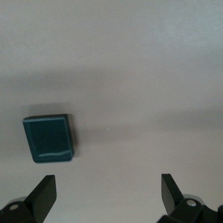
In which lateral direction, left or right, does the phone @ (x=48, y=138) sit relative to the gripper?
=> left
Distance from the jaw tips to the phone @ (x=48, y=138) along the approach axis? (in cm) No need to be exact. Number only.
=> 13
